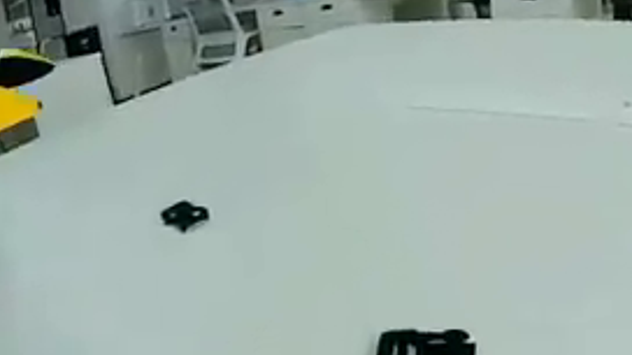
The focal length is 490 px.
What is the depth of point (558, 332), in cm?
20.1
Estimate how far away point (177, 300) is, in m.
0.258
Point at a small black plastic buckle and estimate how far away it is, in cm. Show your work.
Pixel: (407, 353)
Opposite edges: (377, 353), (475, 353)
Span in pixels = 475 - 377 = 98 px
True span ≈ 4.0 cm
Depth = focal length × true span / span in pixels = 490 × 4.0 / 98 = 20.0 cm
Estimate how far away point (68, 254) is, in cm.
32.1
